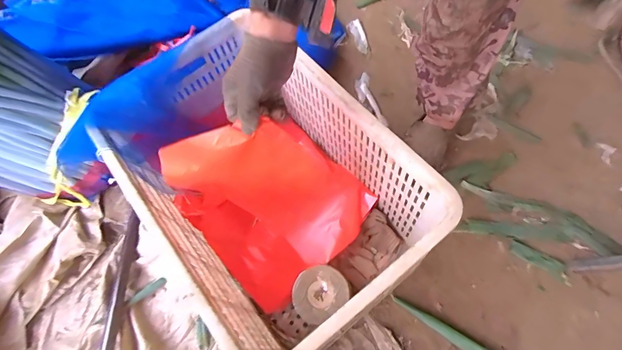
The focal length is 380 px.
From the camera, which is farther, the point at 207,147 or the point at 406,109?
the point at 406,109

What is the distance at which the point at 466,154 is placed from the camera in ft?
2.880

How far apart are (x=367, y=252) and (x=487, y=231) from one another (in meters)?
0.261

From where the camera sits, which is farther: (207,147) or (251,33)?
(207,147)

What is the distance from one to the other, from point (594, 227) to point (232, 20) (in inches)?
32.57

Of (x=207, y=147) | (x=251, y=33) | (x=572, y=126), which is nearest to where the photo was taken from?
(x=251, y=33)

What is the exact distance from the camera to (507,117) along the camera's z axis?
3.042ft

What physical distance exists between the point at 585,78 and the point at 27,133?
1.297 metres

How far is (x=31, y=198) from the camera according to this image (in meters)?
0.859

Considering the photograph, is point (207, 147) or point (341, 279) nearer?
point (207, 147)

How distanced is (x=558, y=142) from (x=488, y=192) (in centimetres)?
23.2

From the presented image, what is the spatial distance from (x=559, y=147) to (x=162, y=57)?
875 millimetres

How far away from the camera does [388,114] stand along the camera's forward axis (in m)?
0.940

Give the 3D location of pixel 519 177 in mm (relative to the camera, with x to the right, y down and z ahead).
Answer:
(466, 6, 848)

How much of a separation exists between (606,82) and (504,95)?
0.921 feet

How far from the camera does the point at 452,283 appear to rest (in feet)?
2.473

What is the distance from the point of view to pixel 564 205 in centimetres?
81.5

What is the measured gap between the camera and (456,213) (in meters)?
0.494

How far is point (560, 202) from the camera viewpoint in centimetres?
81.8

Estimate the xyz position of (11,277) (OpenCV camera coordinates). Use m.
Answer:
(-0.616, 0.210, 0.780)

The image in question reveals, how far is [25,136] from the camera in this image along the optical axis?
72.1 centimetres

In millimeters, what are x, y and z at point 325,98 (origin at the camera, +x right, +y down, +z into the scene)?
(24, -127, 632)

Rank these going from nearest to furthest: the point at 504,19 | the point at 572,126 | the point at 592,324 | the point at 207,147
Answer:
1. the point at 207,147
2. the point at 504,19
3. the point at 592,324
4. the point at 572,126
